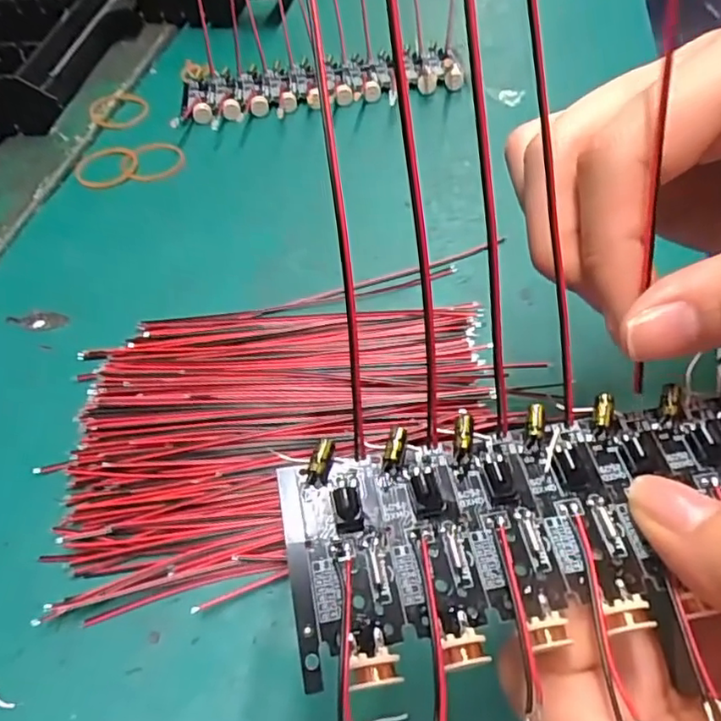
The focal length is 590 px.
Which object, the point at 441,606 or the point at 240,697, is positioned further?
the point at 240,697

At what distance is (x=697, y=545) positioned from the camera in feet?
0.349

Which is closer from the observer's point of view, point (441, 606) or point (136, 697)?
point (441, 606)

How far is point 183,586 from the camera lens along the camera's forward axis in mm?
175

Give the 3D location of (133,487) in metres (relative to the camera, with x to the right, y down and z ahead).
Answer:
(-0.073, 0.041, 0.191)

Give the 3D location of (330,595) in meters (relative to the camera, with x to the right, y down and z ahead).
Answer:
(-0.006, 0.044, 0.110)

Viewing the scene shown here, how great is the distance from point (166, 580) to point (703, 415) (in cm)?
15.1

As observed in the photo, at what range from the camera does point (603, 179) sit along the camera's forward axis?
125 millimetres

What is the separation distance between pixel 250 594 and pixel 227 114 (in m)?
0.260

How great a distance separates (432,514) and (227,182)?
0.745 feet

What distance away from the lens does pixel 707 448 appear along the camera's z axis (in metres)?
0.130

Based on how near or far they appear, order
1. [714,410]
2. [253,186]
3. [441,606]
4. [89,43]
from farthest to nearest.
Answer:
[89,43]
[253,186]
[714,410]
[441,606]

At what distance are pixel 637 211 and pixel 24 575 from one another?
19.6cm

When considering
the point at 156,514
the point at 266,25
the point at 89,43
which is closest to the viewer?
the point at 156,514

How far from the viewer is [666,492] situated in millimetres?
117

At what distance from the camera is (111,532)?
183 mm

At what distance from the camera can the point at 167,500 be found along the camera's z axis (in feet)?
0.617

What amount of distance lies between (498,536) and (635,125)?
0.089 meters

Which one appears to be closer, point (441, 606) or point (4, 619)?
point (441, 606)

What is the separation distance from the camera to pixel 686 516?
0.111 metres

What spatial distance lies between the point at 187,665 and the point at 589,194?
0.159 m

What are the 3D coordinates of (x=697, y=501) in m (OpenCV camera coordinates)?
(0.064, 0.027, 0.113)

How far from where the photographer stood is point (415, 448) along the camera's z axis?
0.417 feet
